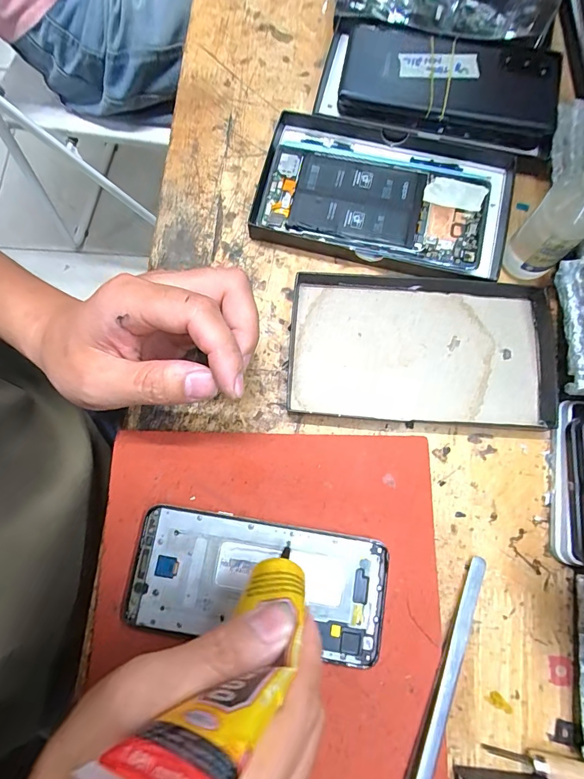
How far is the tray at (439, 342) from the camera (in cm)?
26.9
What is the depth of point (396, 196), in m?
0.281
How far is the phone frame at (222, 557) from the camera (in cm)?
23.9
